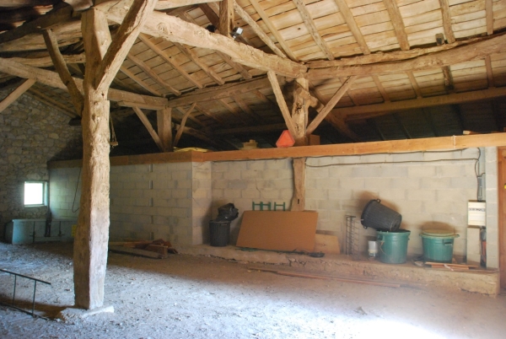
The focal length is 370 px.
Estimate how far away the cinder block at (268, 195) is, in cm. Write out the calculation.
Edge pixels: (259, 196), (280, 196)
Real size ≈ 35.9 cm
Apparent size = 280 - 259 = 21 px
Distance = focal length · real size / apparent size = 370 · 35.9 / 21 = 632.5 cm
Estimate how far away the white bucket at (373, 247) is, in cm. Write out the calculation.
Edge pixels: (372, 240), (372, 257)
Real size ≈ 24.8 cm
Apparent size = 257 - 240 = 17 px
Distance = focal length · real size / apparent size = 370 · 24.8 / 17 = 539.8 cm
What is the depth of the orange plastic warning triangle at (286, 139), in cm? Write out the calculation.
Edge pixels: (276, 142), (294, 142)
Real size ≈ 31.8 cm
Apparent size = 294 - 276 = 18 px
Distance = focal length · real size / apparent size = 370 · 31.8 / 18 = 653.7 cm
